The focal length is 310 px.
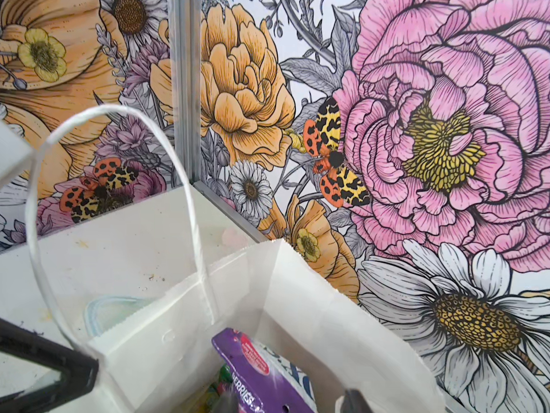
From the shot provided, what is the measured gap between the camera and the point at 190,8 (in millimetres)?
576

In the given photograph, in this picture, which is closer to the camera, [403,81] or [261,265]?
[261,265]

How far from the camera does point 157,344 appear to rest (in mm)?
186

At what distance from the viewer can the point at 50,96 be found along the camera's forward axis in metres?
0.509

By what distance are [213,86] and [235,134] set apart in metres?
0.095

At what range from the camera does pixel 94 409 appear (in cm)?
16.3

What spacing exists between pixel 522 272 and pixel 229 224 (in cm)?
49.2

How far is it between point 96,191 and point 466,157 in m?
0.647

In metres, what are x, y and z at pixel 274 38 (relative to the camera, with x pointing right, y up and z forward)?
(0.001, 0.236, 0.489)

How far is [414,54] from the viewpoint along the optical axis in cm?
35.7

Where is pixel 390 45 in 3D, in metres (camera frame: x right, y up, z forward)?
(0.139, 0.177, 0.372)

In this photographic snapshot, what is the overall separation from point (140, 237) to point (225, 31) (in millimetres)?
373

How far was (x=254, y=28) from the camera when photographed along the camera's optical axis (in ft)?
1.669

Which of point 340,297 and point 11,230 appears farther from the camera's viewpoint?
point 11,230

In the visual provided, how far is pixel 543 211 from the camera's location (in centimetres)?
30.7

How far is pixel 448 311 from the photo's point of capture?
41.4cm

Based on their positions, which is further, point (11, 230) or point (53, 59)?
point (11, 230)

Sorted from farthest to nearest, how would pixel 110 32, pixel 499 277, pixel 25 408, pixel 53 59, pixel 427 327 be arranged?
pixel 110 32, pixel 53 59, pixel 427 327, pixel 499 277, pixel 25 408

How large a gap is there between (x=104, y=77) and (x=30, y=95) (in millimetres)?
108

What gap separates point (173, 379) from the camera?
20.7 cm

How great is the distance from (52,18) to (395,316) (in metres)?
0.658

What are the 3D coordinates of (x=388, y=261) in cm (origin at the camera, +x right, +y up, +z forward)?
(17.7, -8.1, 46.0)

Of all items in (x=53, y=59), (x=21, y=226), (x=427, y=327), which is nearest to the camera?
(x=427, y=327)
